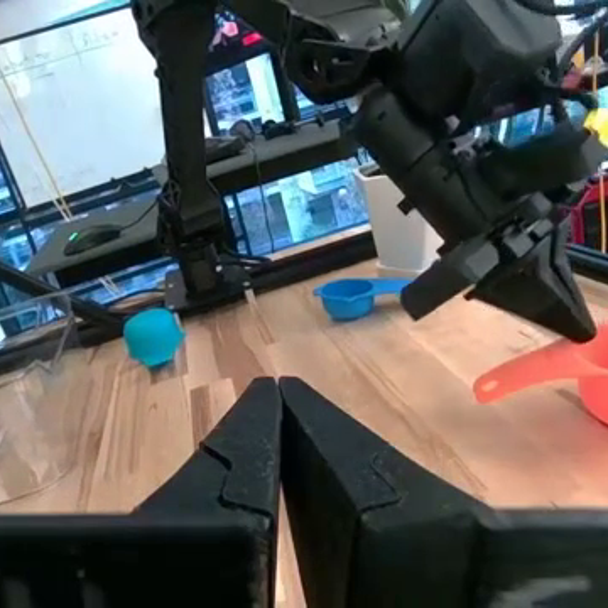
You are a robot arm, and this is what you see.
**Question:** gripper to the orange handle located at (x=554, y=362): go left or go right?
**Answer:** Easy: right.

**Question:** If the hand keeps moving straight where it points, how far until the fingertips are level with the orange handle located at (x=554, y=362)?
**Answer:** Around 0.217 m to go.

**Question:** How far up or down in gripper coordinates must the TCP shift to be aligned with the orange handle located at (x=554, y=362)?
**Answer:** Move 0.098 m down.

